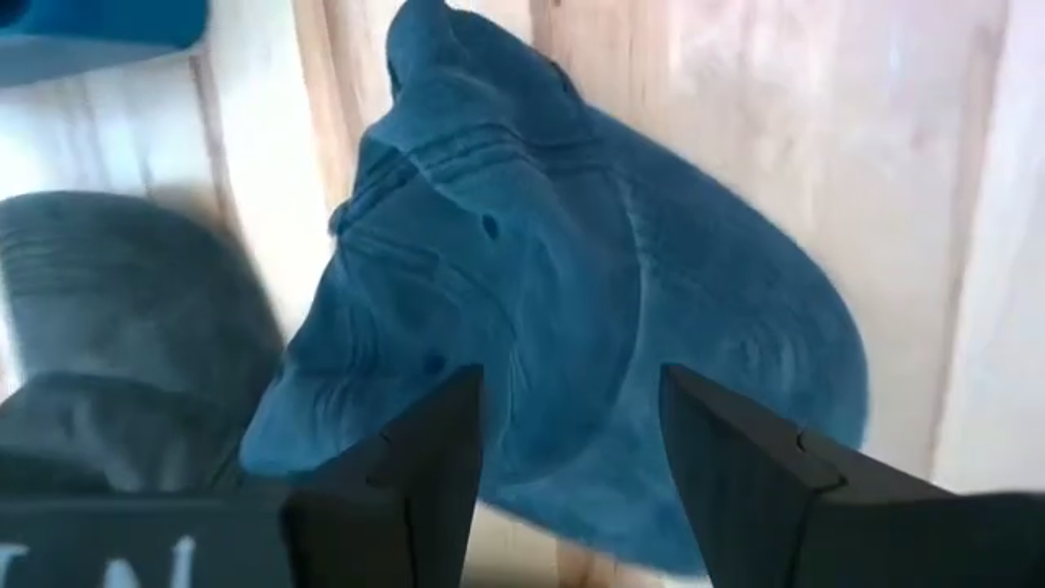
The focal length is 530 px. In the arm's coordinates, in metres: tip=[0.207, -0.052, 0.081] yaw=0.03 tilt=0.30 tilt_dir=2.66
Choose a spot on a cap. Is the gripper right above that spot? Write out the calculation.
Cap: pixel (572, 278)
Where the gripper would land: (606, 329)
Gap right in the image: about -0.010 m
Gap up in the image: about 0.015 m
Image right, in the arm's axes = (cos(yaw), sin(yaw)) = (cos(0.03), sin(0.03)) = (1.000, 0.030)
Image up, in the arm's axes = (-sin(yaw), cos(yaw)) = (-0.030, 1.000)
Move = gap right * image right + gap up * image up = -0.010 * (1.000, 0.030) + 0.015 * (-0.030, 1.000) = (-0.010, 0.015) m
Target = tip + move = (0.207, -0.052) + (-0.010, 0.015) = (0.197, -0.037) m
Distance to move = sqrt((-0.010)^2 + 0.015^2) = 0.018 m
Lined up (within 0.02 m)? 0.018 < 0.02, so yes
